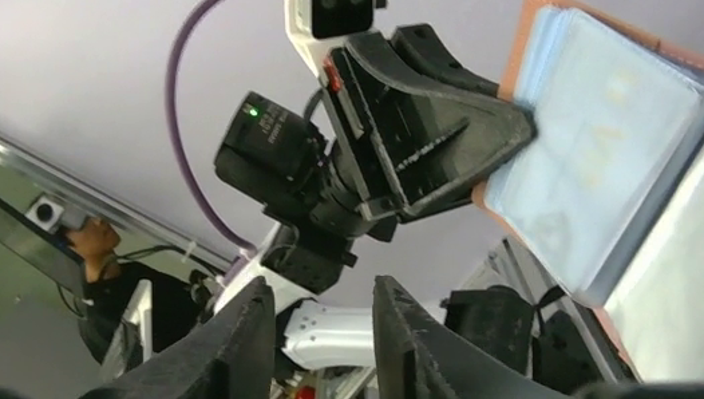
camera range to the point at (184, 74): 74.5 cm
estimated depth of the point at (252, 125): 36.2 cm
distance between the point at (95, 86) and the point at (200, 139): 15.2 cm
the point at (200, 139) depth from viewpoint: 78.0 cm
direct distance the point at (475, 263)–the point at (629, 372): 35.0 cm
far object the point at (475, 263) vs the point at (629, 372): the point at (475, 263)
